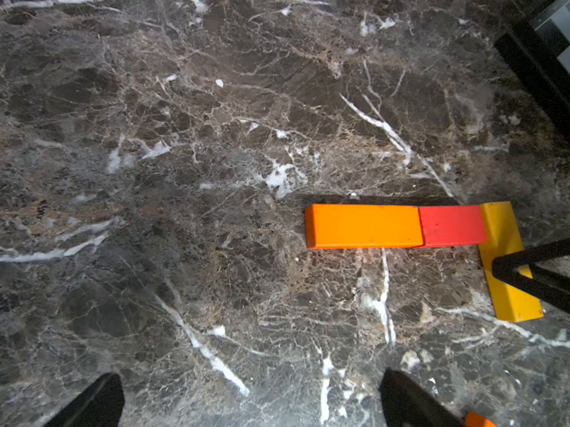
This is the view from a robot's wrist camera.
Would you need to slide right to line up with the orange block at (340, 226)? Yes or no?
yes
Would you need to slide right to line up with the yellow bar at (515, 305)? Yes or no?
yes
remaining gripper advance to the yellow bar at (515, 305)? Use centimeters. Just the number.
10.1
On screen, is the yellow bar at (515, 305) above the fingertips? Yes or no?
yes
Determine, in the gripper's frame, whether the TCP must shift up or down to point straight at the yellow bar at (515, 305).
down
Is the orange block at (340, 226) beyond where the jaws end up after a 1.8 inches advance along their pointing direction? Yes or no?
yes
